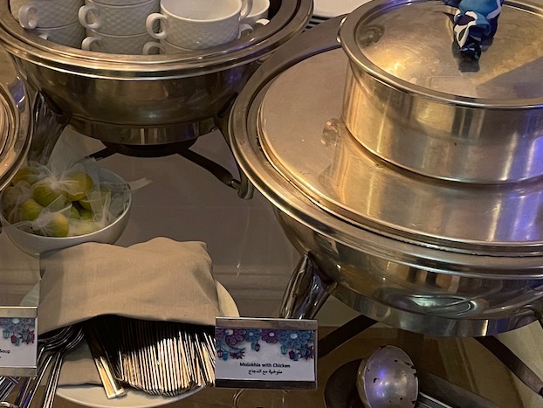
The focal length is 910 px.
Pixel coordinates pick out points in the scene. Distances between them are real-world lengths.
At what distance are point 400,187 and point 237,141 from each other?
0.15 m

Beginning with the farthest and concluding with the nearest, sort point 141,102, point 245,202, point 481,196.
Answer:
1. point 245,202
2. point 141,102
3. point 481,196

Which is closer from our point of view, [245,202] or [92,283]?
[92,283]

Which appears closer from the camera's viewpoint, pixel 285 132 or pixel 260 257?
pixel 285 132

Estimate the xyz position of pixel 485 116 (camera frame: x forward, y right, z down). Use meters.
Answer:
(0.75, 0.17, -0.07)

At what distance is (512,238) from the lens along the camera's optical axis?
734 millimetres

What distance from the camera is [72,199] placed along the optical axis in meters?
1.01

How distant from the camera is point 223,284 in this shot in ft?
3.20

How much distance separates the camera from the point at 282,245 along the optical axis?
1.00 metres

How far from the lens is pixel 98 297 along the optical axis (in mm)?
872

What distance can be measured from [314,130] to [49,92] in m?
0.30

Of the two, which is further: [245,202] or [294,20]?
[245,202]

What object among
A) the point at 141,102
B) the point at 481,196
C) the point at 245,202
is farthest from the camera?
the point at 245,202

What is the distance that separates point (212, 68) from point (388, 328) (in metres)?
0.32

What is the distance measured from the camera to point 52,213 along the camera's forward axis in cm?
99

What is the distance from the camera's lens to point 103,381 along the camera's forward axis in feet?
2.79

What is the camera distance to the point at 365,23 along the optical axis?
852 mm

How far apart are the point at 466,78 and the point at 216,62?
256 mm

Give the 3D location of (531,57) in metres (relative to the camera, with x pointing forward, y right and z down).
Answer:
(0.81, 0.22, -0.12)

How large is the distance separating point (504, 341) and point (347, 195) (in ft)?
0.99

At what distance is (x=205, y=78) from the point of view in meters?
0.93

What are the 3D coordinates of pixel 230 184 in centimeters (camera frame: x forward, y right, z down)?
(115, -5, -2)

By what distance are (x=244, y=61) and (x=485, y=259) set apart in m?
0.34
